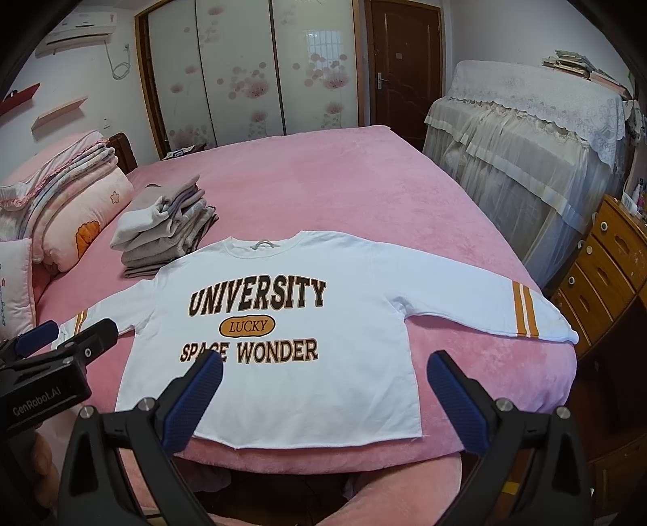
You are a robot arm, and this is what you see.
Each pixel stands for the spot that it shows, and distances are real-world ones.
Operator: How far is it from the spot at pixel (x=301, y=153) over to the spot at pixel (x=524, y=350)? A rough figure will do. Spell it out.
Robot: forty-five inches
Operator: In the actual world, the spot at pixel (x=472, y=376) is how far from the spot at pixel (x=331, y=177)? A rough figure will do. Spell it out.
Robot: twenty-nine inches
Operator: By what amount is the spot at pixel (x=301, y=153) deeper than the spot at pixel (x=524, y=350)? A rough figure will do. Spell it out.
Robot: thirty inches
